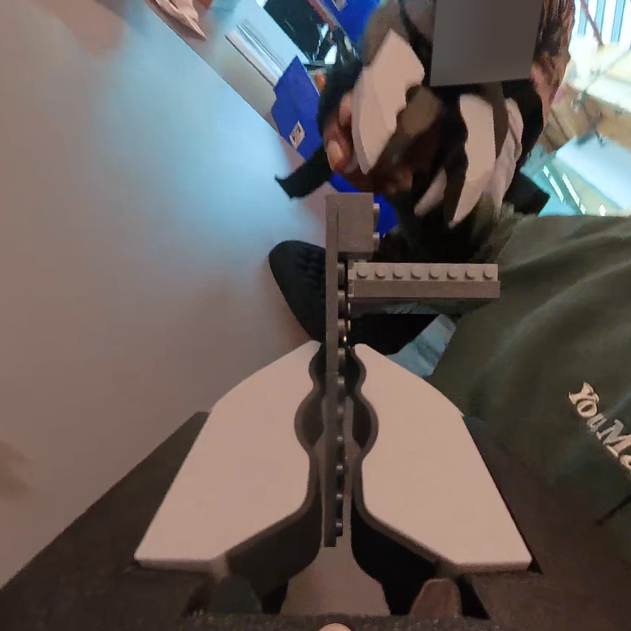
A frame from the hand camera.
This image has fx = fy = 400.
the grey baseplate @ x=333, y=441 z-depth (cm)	11
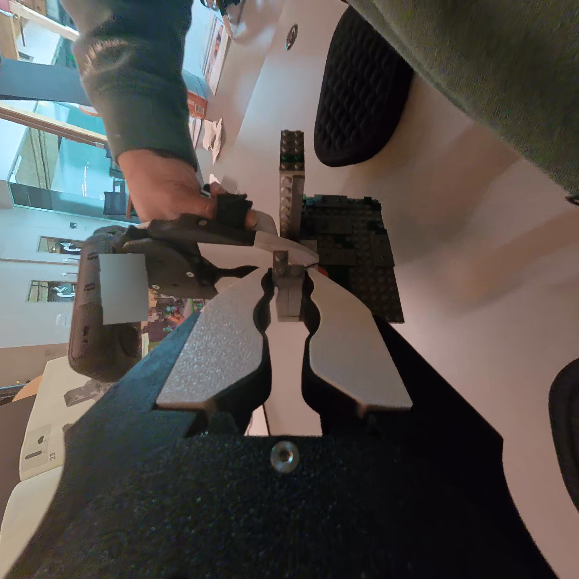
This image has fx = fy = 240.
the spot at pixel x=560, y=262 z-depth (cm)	16
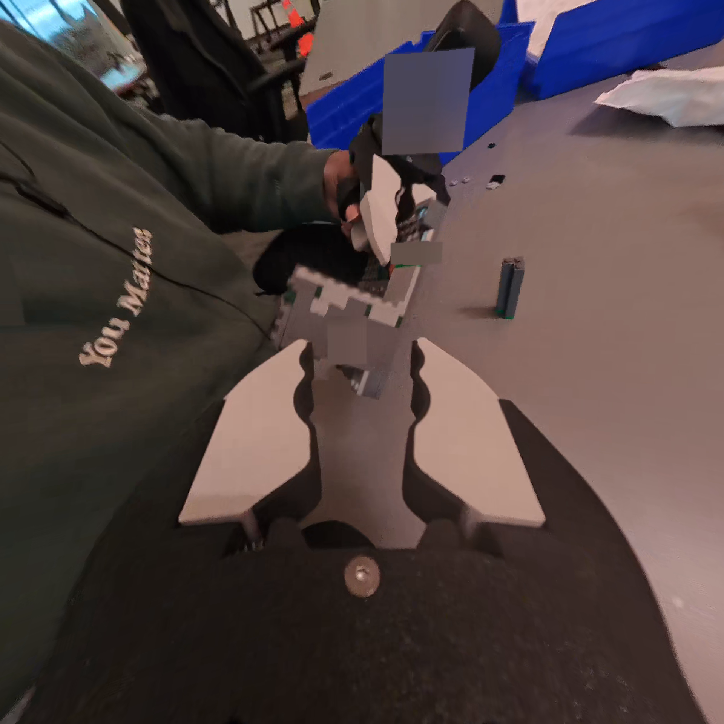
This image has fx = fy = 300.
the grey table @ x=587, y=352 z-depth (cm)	26
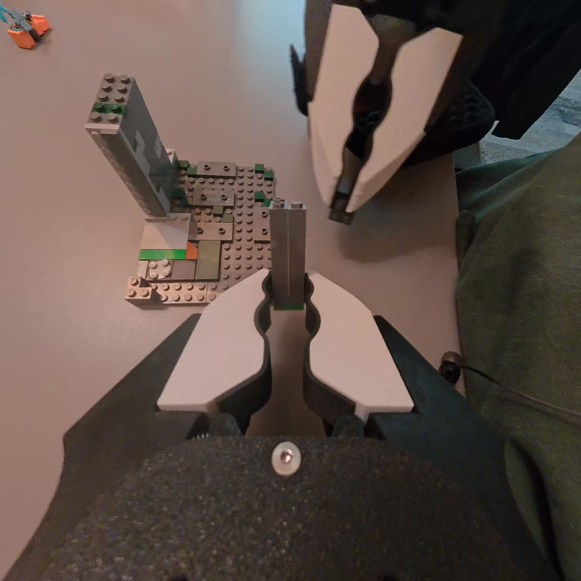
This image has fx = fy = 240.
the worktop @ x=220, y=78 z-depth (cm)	27
